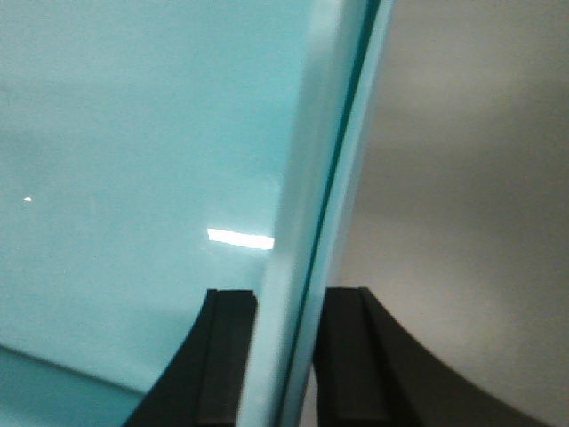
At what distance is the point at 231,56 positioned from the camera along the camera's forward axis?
17.4 cm

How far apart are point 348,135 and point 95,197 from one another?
134 millimetres

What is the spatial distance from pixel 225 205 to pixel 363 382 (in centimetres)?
10.9

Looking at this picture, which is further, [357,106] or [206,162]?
[206,162]

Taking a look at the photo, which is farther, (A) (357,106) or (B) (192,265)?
(B) (192,265)

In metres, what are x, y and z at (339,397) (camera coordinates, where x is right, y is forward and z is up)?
(0.010, 0.077, -0.035)

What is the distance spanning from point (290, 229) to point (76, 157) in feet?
0.47

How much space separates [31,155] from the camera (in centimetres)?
20.7

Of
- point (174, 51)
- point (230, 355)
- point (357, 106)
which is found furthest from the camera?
point (174, 51)

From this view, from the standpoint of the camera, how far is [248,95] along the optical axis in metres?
0.17

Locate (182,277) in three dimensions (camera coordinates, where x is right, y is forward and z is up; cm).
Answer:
(-4.3, 18.6, -3.3)

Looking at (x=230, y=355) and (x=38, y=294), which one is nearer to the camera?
(x=230, y=355)

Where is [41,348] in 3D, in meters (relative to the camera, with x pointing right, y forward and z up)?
(-0.114, 0.209, -0.070)

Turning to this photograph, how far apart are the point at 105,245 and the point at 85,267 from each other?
15 millimetres

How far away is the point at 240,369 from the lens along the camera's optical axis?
82 mm

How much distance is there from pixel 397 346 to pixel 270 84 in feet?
0.39

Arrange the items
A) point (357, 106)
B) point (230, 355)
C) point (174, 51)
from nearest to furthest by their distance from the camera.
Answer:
point (230, 355)
point (357, 106)
point (174, 51)

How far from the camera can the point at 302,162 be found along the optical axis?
90 mm

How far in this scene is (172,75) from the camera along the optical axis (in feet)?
0.59

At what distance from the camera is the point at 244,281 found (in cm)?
17.9

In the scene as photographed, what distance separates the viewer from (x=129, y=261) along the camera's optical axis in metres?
0.19

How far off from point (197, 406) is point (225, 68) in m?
0.14

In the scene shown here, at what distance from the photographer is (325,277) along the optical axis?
98 millimetres
